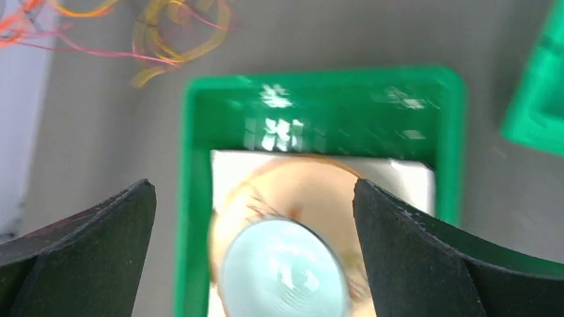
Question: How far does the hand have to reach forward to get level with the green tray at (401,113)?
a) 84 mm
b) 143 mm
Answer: b

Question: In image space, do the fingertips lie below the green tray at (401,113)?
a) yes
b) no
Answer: a

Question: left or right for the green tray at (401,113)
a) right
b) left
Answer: a

